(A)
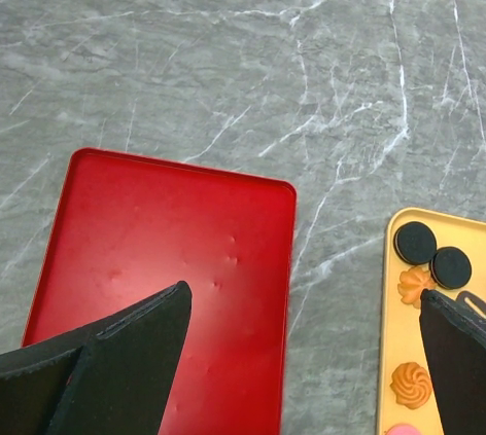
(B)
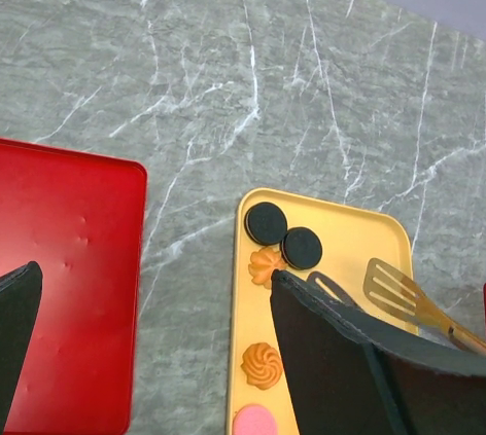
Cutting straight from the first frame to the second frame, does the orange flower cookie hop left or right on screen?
left
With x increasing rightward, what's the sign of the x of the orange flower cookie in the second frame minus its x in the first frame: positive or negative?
negative
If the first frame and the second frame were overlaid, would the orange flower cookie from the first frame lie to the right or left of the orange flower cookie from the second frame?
right
